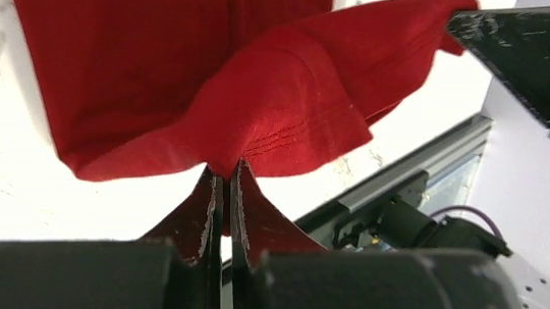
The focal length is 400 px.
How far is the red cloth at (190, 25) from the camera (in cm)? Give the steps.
Real size ≈ 23.6 cm
Opposite edges: (22, 25), (443, 25)
Size in the image = 443 - 22 = 421 px
Distance = focal length × real size / size in the image = 400 × 23.6 / 421 = 22.4 cm
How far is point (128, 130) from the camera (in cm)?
26.3
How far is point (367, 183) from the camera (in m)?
0.52
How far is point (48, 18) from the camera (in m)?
0.21
